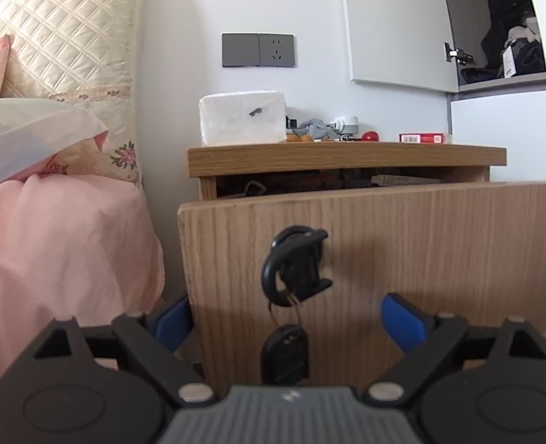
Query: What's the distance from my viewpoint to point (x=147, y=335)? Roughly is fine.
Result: about 9 centimetres
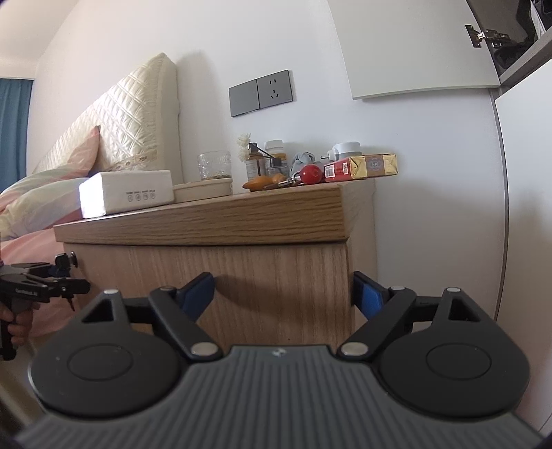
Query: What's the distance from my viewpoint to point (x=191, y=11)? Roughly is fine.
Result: about 63 centimetres
